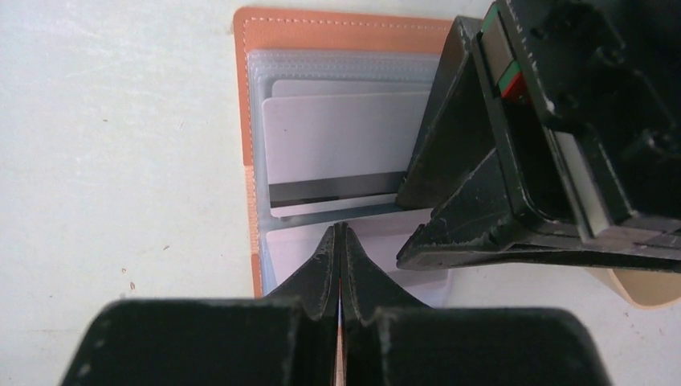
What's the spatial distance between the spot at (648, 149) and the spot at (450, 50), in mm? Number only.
71

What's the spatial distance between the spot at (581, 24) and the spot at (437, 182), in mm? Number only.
74

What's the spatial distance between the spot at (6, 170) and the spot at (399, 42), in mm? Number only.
151

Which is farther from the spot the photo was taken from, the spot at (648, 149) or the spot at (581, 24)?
spot at (581, 24)

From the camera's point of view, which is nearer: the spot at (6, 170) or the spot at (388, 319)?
spot at (388, 319)

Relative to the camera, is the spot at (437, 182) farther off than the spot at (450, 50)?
yep

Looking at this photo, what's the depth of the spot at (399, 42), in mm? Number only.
132

